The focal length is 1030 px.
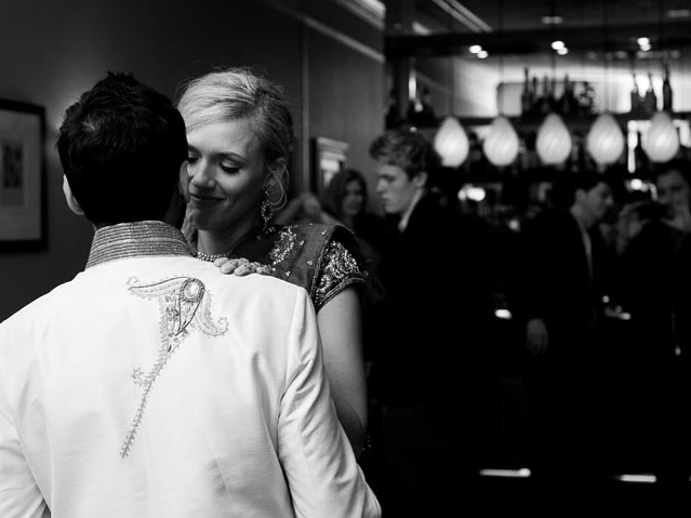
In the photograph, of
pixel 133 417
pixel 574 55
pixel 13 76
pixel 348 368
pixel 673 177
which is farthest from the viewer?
pixel 574 55

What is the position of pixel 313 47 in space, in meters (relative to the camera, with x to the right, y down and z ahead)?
(-0.28, -1.80, 8.75)

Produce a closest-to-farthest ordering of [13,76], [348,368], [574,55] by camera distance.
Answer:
1. [348,368]
2. [13,76]
3. [574,55]

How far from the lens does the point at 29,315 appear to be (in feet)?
4.00

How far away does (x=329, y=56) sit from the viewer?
9032 millimetres

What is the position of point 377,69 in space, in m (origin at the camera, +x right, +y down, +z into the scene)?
(0.31, -1.80, 9.81)

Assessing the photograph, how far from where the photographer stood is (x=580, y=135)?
843 centimetres

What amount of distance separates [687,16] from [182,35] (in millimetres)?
4597

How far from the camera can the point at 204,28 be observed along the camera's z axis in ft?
22.1

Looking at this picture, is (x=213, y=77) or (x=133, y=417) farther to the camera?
(x=213, y=77)

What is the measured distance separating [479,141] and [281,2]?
201cm

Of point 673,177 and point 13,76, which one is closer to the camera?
point 13,76

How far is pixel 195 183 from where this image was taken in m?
1.70

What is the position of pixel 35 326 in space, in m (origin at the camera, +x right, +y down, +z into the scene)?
(-0.36, 0.08, 1.21)

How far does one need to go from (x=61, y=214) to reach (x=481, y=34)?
4.52 metres

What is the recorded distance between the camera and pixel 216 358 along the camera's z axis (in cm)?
120

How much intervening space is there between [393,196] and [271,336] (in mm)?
2958

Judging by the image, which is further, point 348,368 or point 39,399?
point 348,368

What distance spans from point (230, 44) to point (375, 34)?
271 cm

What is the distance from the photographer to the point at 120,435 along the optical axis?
119 cm

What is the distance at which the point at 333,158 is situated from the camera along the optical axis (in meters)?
9.22

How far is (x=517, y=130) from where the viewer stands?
8539 mm

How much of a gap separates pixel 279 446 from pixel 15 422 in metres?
0.31
